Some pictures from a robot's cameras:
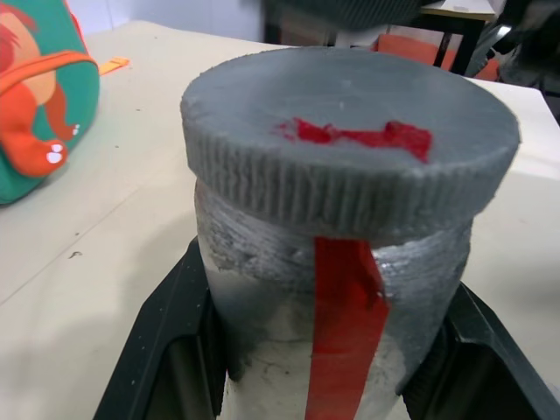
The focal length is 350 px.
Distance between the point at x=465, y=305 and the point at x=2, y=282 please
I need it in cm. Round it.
25 centimeters
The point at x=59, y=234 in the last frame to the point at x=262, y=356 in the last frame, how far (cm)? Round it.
24 centimeters
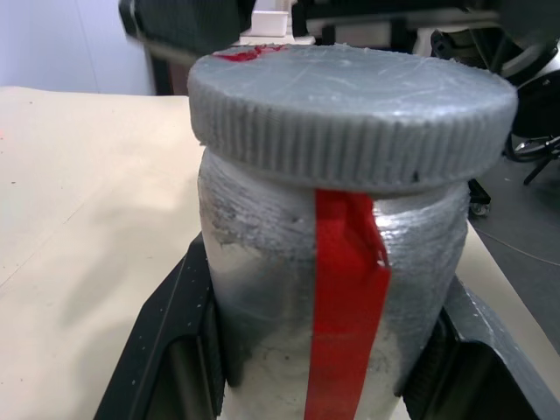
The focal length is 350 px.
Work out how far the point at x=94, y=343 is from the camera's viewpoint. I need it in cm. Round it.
21 centimeters
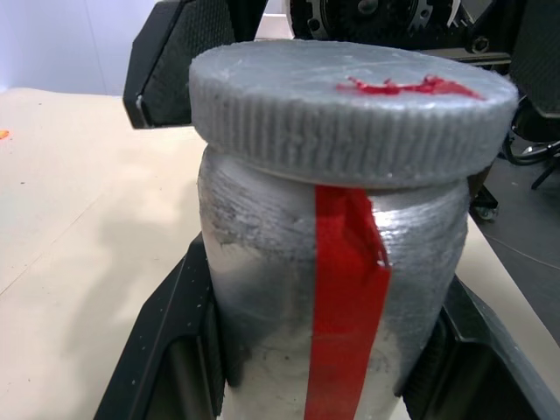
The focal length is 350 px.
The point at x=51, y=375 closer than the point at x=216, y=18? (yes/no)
no
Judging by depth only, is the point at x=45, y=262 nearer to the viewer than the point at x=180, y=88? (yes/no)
no
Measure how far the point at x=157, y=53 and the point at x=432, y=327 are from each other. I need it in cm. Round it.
7 centimeters
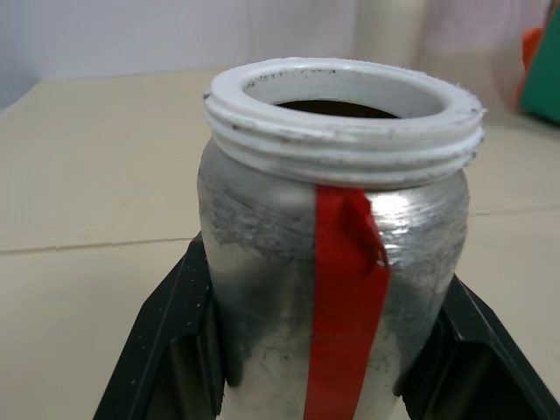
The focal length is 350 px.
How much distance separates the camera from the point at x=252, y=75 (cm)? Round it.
6 centimeters
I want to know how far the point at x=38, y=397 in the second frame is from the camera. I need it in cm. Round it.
18 centimeters
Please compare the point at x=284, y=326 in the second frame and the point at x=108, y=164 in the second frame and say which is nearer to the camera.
the point at x=284, y=326 in the second frame
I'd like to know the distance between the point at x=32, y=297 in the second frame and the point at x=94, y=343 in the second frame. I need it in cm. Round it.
7 centimeters
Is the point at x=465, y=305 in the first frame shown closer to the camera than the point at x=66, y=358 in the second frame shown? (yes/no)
yes
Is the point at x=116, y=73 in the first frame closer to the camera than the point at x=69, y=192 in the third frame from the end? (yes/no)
no
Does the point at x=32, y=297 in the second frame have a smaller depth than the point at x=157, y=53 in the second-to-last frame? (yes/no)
no
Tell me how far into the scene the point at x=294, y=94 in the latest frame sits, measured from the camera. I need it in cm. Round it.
7 centimeters
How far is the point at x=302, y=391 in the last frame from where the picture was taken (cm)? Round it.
6 centimeters
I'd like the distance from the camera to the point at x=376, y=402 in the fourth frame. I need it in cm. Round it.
7 centimeters
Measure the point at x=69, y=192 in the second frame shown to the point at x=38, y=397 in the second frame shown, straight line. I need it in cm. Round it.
22 centimeters
